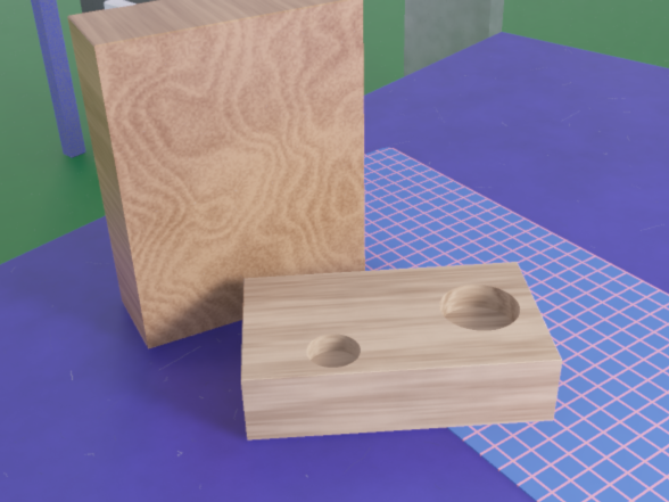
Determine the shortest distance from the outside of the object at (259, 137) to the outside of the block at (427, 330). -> approximately 0.7 inches
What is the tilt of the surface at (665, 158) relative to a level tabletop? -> approximately 0 deg
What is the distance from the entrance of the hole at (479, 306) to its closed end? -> approximately 0.7 inches
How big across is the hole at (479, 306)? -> approximately 2.0 inches
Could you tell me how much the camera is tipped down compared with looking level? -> approximately 32 deg
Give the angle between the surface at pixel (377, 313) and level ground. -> approximately 0 deg
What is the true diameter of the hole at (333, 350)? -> approximately 1.3 inches
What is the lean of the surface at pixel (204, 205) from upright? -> approximately 0 deg
